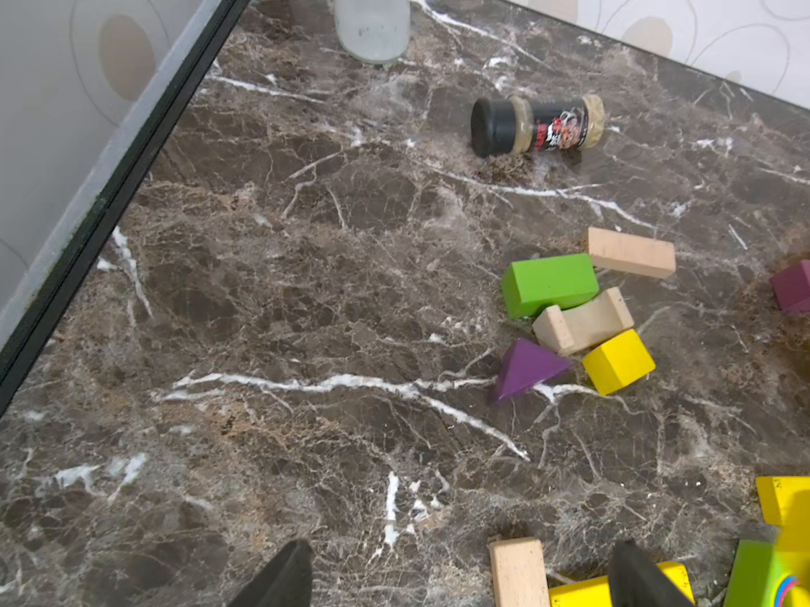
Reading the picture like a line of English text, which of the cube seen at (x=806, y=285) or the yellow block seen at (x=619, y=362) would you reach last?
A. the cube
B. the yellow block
A

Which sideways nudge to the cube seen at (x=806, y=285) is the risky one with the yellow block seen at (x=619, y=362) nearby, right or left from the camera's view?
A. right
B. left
B

